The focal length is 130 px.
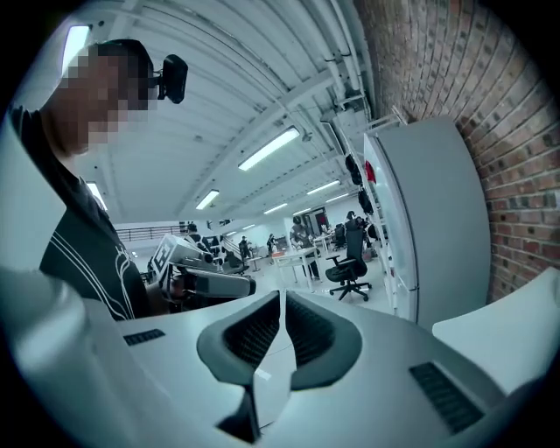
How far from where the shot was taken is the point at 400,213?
50.5cm

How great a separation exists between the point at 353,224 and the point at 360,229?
18.7 cm

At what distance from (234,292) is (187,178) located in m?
3.287

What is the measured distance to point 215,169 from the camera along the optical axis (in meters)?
2.283

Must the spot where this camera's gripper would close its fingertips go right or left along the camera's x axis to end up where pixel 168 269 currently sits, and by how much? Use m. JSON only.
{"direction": "left", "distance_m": 0.154}

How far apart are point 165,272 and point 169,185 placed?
3488 mm

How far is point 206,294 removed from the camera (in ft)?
0.492

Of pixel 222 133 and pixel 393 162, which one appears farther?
pixel 222 133

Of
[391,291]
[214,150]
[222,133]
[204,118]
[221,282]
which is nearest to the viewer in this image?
[221,282]

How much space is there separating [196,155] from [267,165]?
5.153 ft

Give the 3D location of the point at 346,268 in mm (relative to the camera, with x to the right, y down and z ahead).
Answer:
(917, 582, 1685)

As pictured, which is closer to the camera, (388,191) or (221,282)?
(221,282)

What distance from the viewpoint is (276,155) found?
269.7 centimetres

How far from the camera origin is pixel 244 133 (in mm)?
1798

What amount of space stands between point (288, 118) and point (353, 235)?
2.140 metres

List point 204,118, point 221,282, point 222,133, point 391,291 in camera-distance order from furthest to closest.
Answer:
point 222,133 > point 204,118 > point 391,291 > point 221,282

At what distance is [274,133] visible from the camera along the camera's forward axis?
6.739ft

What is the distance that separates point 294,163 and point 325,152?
81.4 centimetres

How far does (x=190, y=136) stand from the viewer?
1606mm

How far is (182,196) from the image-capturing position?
303.6 centimetres

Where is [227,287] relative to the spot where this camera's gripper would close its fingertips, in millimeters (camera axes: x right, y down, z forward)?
(-67, 30, 57)

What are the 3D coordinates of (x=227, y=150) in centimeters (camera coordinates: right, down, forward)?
(-95.8, -135.6, 204.8)

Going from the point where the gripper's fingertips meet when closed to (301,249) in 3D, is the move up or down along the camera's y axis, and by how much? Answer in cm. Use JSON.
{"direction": "down", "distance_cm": 42.1}

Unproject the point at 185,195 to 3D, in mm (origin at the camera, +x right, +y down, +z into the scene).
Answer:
(-2572, -837, 3062)

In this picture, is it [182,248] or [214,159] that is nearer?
[182,248]

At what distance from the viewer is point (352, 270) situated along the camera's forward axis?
5.145ft

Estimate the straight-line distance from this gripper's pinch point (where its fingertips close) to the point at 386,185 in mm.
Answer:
764
